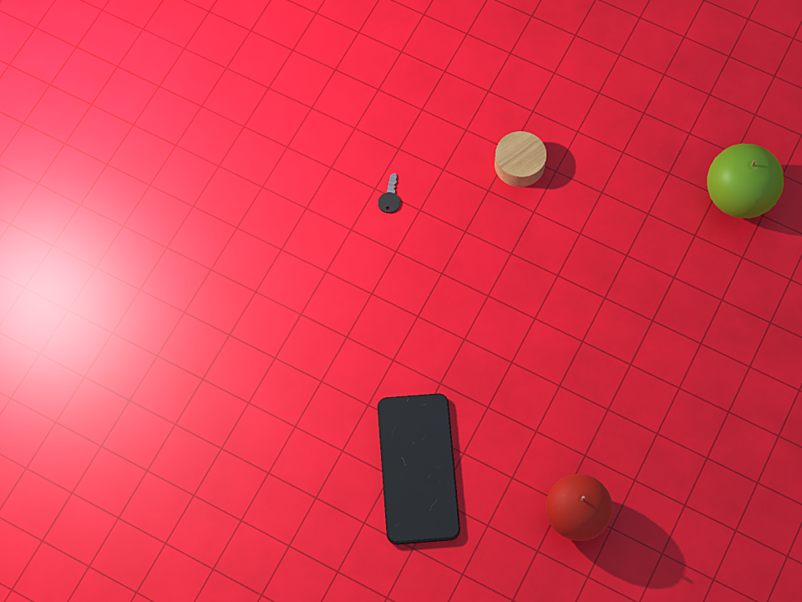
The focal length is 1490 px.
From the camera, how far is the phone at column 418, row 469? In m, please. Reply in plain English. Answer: That's 1.45 m.
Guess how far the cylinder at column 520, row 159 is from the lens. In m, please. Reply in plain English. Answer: Around 1.55 m.
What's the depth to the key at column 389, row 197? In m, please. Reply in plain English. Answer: Depth: 1.56 m.
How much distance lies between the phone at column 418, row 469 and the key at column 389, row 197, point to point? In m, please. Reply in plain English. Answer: The distance is about 0.30 m.
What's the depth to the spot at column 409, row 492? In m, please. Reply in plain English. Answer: Close to 1.44 m.
